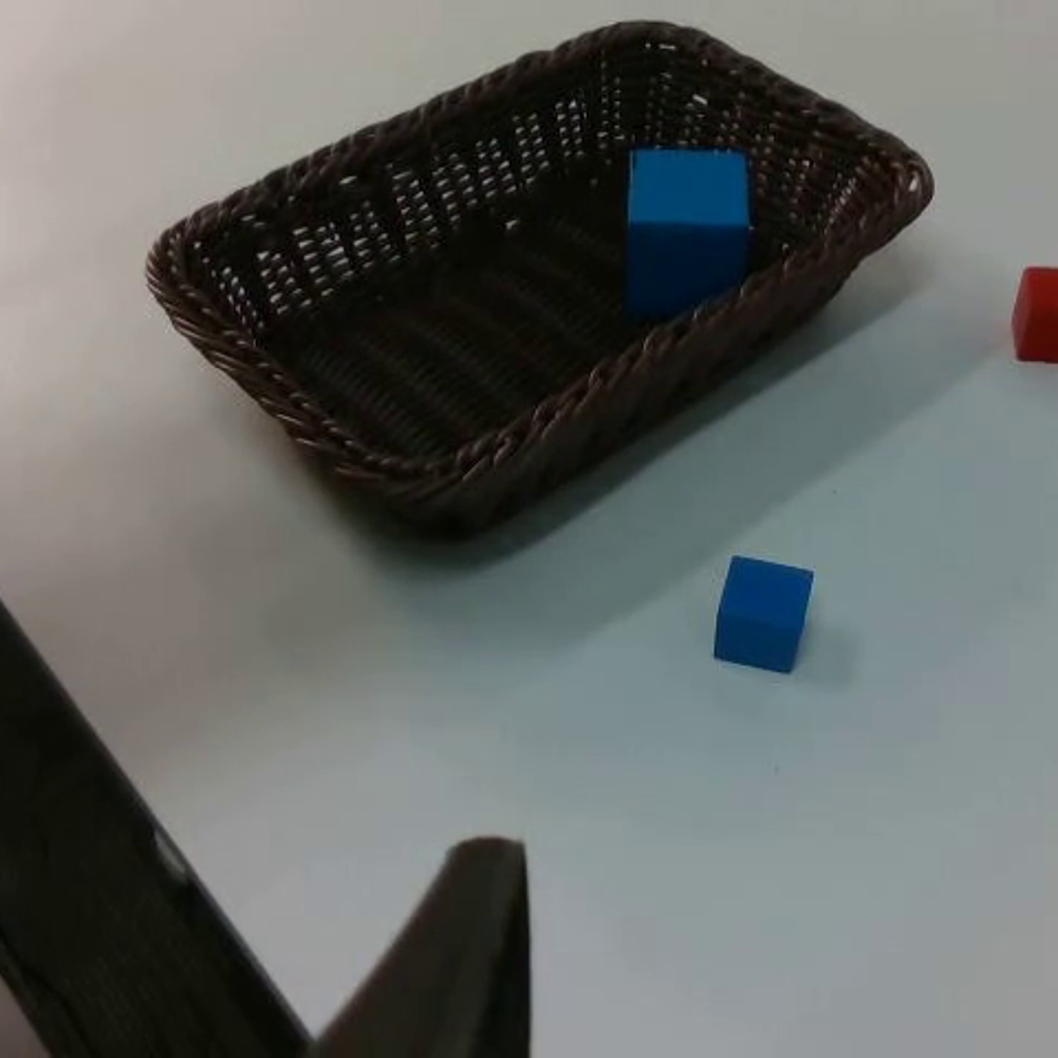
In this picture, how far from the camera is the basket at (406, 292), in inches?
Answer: It's about 24.0 inches away.
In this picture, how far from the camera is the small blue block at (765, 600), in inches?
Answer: It's about 18.1 inches away.
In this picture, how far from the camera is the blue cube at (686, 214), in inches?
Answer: It's about 21.7 inches away.
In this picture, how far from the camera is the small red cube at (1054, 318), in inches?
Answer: It's about 22.5 inches away.
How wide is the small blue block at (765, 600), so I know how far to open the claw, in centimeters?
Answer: It's about 2.9 centimeters across.
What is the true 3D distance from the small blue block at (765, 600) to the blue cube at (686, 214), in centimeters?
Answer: Around 18.2 centimeters, point to point.
